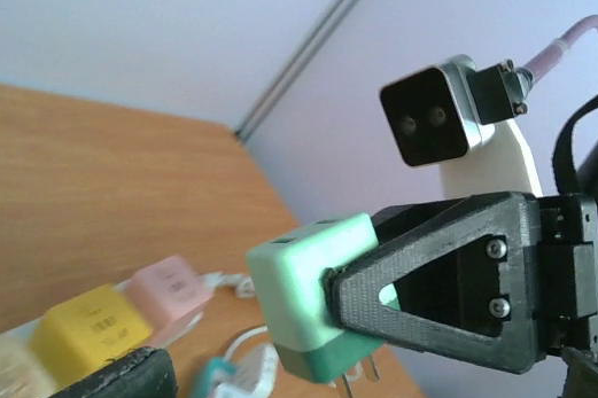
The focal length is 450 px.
**Question:** Advance the TCP 7 cm along its approach direction: would it remain short of the plug at (310,294)?
Options: Yes | No
**Answer:** No

**Question:** Is the gripper to the left of the plug at (310,294) in the image?
Options: No | Yes
**Answer:** No

